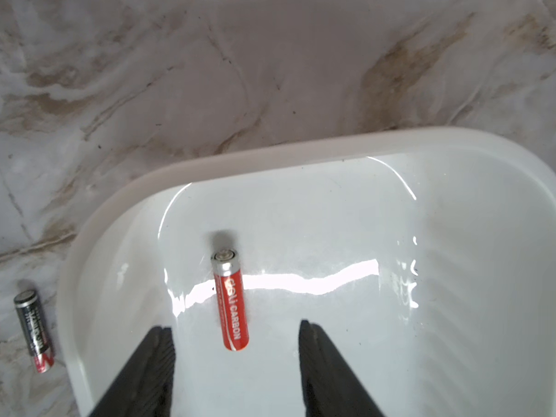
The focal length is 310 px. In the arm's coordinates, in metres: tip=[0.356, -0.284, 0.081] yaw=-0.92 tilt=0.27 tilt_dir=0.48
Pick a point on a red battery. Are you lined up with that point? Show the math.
Red battery: at (226, 260)
Where the gripper would land: (232, 244)
Gap right in the picture ≈ -0.004 m
Gap up in the picture ≈ -0.005 m
Picture right, in the arm's axes = (cos(yaw), sin(yaw)) = (cos(-0.92), sin(-0.92)) = (0.606, -0.796)
Picture up, in the arm's axes = (-sin(yaw), cos(yaw)) = (0.796, 0.606)
Move = gap right × picture right + gap up × picture up = -0.004 × (0.606, -0.796) + (-0.005) × (0.796, 0.606) = (-0.006, 0.000) m
Target = tip + move = (0.356, -0.284) + (-0.006, 0.000) = (0.350, -0.284) m
Length of the move = √((-0.006)² + 0.000²) = 0.006 m
Lined up (within 0.02 m)? 0.006 < 0.02, so yes
